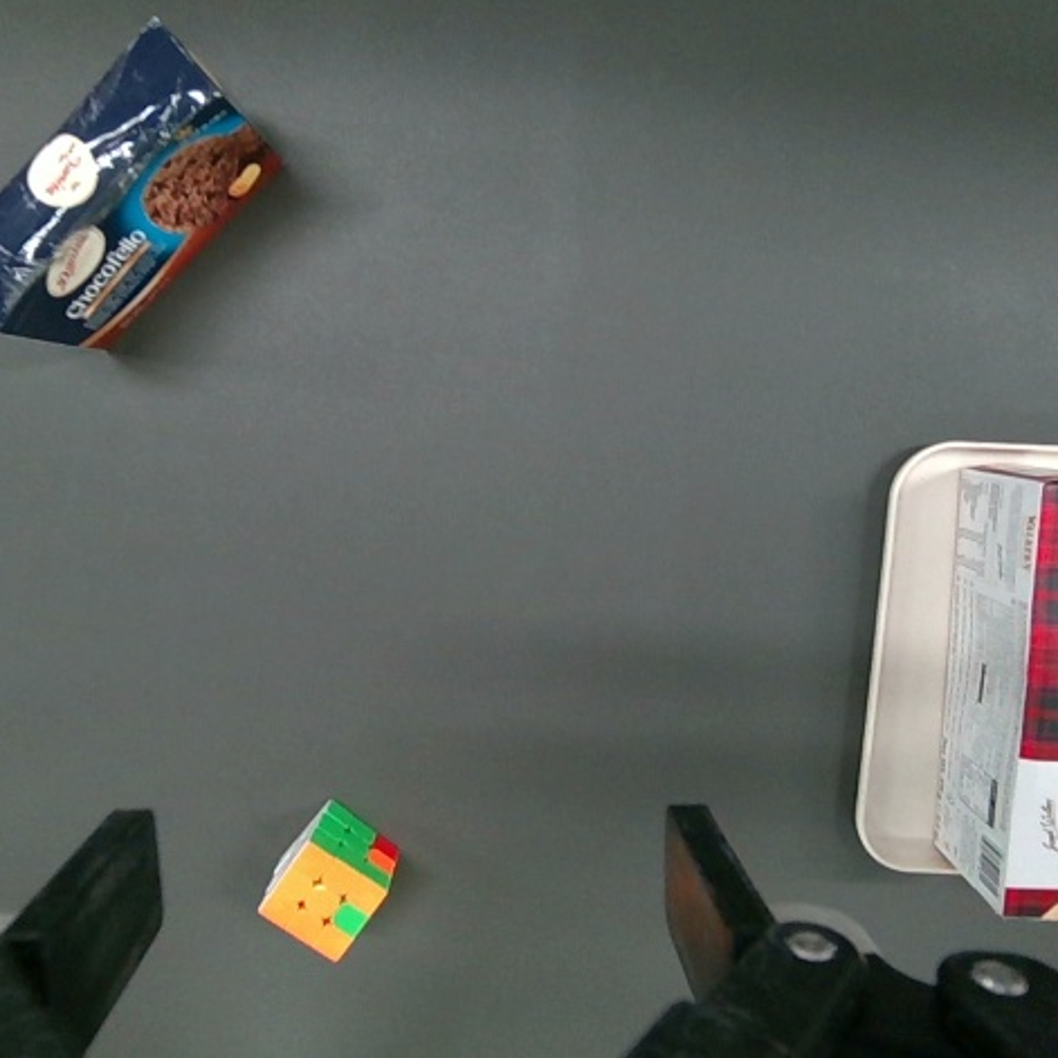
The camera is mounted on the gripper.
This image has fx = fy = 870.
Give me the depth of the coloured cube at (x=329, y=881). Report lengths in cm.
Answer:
Around 50.0 centimetres
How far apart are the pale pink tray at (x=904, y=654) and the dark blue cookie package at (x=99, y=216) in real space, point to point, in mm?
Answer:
Around 507 millimetres
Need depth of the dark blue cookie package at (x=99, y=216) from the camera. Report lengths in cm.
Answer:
Around 40.3 centimetres
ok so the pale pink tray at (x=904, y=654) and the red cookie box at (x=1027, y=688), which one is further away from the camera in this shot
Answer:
The pale pink tray
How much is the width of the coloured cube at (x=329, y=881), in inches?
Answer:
Around 2.5 inches
